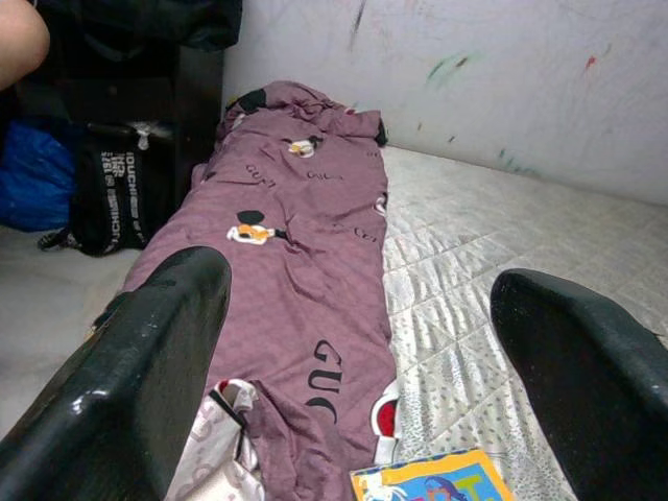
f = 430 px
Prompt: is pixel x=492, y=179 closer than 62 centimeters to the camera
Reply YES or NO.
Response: NO

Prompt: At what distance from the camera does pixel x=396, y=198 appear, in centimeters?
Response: 111.2 centimeters

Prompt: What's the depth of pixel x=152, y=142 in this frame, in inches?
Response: 46.2 inches

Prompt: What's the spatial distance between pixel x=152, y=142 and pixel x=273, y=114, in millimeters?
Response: 362 millimeters

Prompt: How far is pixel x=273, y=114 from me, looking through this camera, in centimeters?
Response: 130.4 centimeters

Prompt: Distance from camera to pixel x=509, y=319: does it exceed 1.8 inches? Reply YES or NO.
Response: YES

